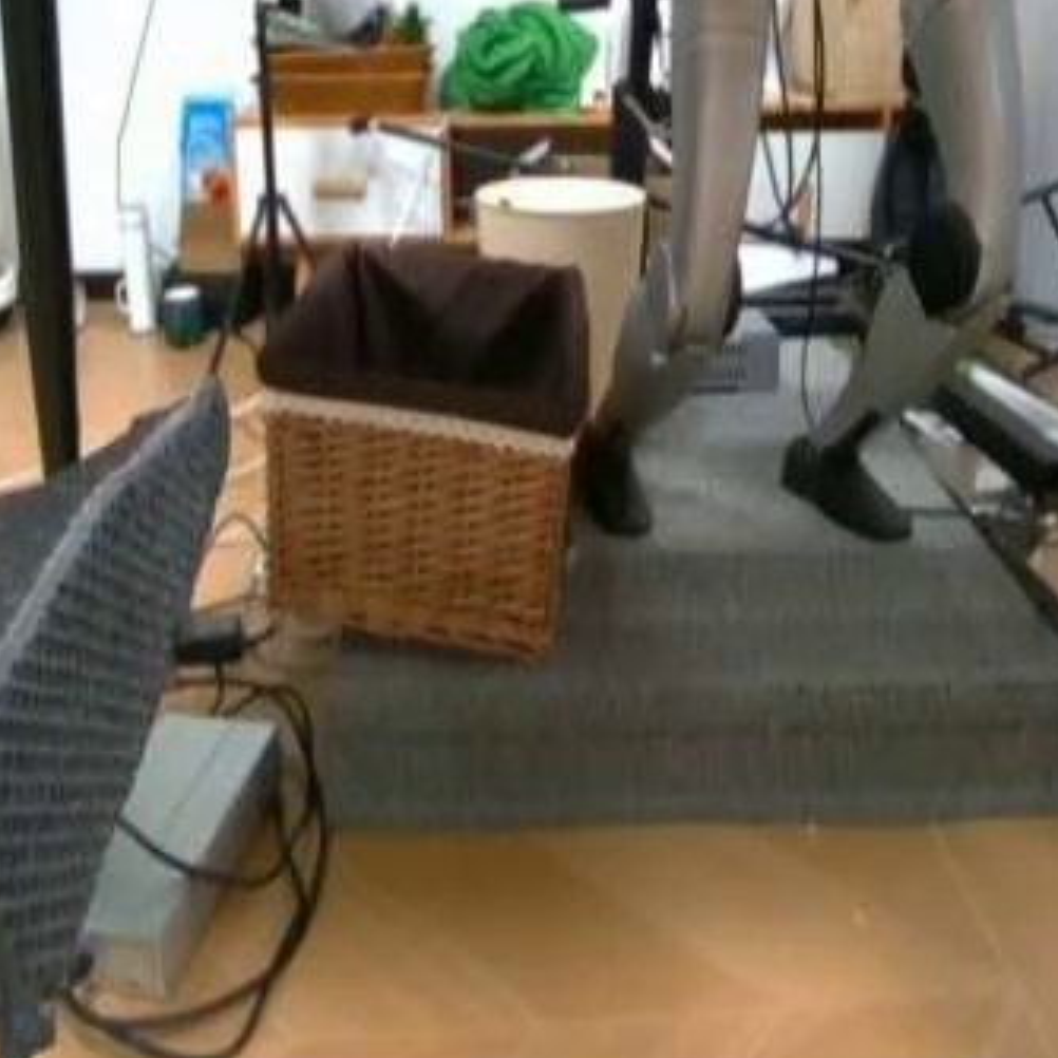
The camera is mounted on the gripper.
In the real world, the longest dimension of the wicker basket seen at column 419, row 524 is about 0.292 m.
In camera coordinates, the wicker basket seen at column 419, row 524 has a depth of 1.015 m.
